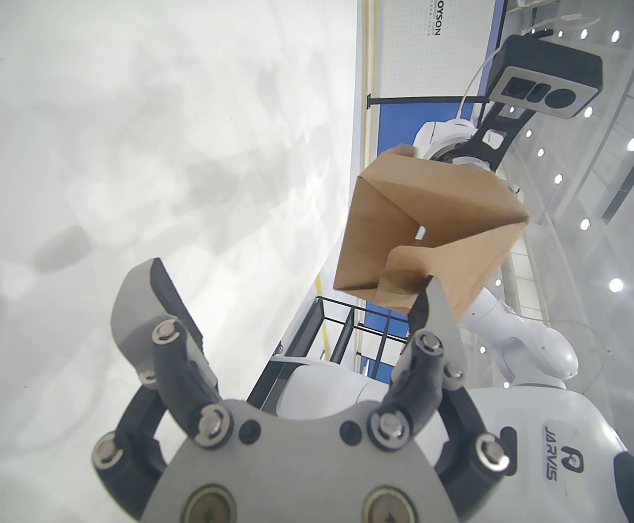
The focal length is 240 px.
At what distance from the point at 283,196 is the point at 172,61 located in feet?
0.671

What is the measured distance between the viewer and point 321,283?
2.458m

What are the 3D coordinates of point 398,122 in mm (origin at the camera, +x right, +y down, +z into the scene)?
(1068, -1604, 2593)

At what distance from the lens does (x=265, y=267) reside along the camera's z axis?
1.149 ft

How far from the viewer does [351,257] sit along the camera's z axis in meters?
0.152

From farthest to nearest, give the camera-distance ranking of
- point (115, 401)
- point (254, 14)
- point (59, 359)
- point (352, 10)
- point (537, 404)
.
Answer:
1. point (352, 10)
2. point (537, 404)
3. point (254, 14)
4. point (115, 401)
5. point (59, 359)

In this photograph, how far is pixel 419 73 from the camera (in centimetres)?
223.3

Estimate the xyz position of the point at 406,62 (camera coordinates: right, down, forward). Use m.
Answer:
(1.019, -2.004, 2.222)

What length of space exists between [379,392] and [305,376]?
186 mm

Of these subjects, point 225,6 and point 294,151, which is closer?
point 225,6

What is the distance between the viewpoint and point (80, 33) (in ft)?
0.358

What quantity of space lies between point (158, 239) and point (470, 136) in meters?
0.320

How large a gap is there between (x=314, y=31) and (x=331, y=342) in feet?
10.539

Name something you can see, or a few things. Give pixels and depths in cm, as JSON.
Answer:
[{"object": "carton", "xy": [425, 223], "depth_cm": 11.8}]

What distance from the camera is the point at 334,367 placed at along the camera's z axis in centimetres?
61.4

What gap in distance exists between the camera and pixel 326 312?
271.0 cm

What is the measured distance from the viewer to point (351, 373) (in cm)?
58.6

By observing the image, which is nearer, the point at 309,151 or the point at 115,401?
the point at 115,401
